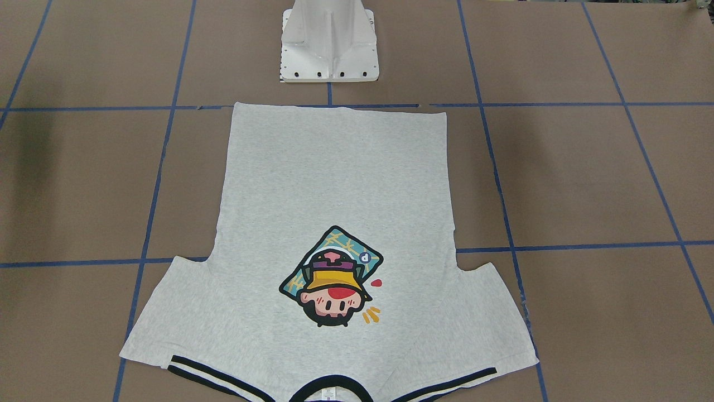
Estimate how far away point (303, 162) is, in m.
0.923
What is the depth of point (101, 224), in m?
0.840
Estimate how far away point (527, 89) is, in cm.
106.2
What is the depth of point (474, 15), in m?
1.176
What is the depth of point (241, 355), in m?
0.739
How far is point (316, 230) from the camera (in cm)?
85.1
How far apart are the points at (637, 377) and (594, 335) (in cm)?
10.1
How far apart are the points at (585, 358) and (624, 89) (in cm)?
75.1
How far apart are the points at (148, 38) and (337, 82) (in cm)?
54.4
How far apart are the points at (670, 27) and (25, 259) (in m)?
1.828
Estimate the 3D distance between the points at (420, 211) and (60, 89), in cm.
95.7
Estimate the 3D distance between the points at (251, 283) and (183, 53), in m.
0.686
